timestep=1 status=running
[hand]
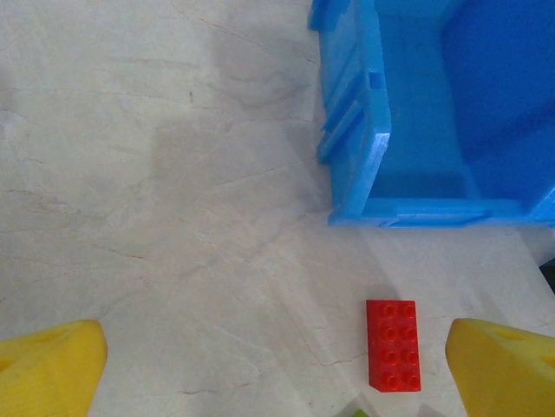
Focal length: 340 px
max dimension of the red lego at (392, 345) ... 6.3 cm
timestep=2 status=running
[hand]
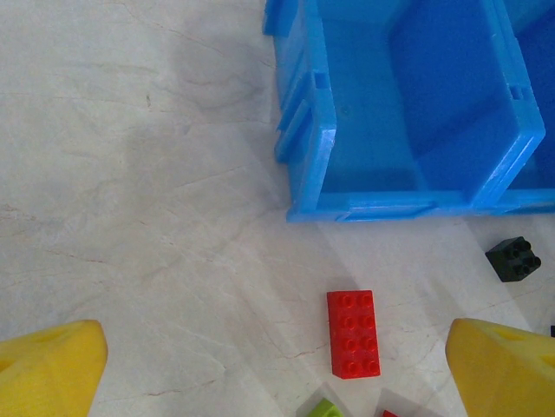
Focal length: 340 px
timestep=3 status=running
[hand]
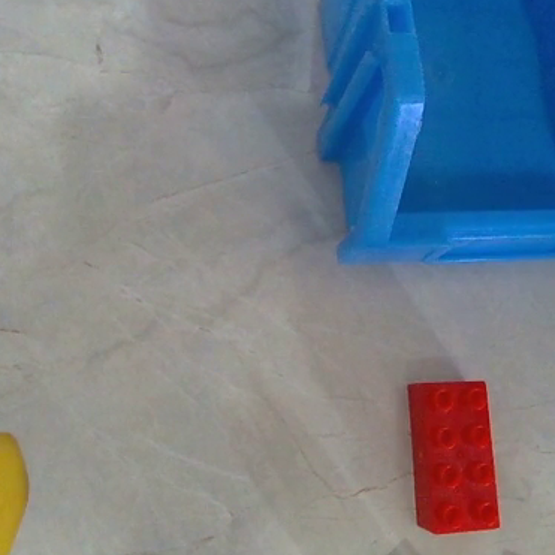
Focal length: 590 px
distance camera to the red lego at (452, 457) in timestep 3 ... 25.7 cm
